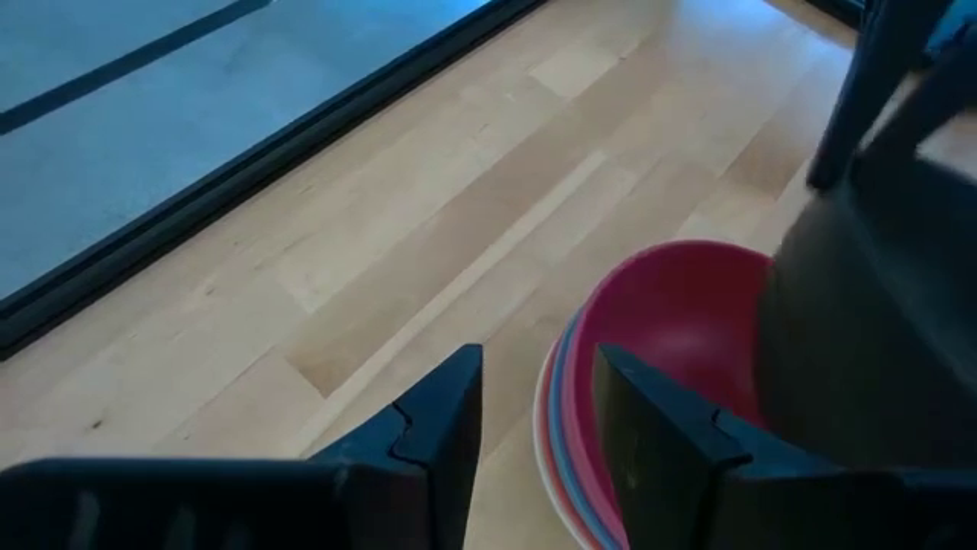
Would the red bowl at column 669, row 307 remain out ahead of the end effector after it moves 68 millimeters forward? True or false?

true

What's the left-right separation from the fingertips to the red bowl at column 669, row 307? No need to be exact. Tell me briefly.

Approximately 72 millimeters right.

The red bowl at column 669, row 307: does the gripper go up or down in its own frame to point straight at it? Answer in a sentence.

The gripper should go down.

